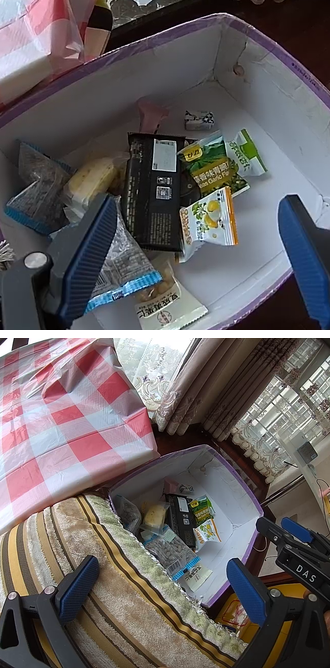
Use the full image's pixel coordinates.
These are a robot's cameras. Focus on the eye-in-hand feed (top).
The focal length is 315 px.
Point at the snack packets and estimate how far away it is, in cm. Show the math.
Location: (155, 189)
Endpoints: (123, 191), (181, 193)
Size in the image = sqrt((181 - 123)^2 + (193 - 191)^2) = 58 px
Real size ≈ 5.9 cm
Depth = focal length * real size / size in the image = 315 * 5.9 / 58 = 32.0 cm
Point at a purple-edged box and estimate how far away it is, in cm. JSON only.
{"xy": [321, 102], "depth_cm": 30.4}
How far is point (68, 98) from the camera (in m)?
0.30
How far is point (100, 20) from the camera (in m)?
0.59
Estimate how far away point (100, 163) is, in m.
0.32
